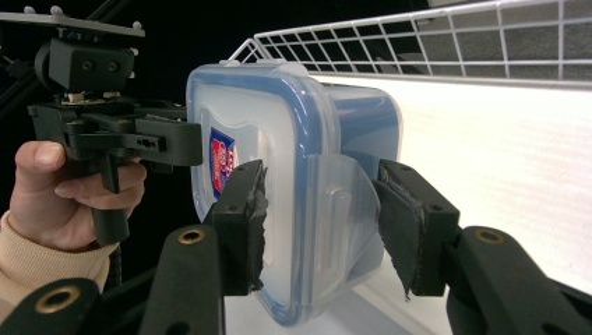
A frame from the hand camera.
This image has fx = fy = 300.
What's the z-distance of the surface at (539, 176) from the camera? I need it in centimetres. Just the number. 16
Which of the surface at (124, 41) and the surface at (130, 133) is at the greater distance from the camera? surface at (124, 41)
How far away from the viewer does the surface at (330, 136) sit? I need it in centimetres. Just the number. 8
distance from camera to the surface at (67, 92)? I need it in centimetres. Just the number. 20
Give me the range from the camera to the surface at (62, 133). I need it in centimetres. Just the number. 17
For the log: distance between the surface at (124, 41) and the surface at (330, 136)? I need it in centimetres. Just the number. 21
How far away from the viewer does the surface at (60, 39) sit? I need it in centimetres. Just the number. 19
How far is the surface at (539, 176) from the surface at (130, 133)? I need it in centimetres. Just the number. 22
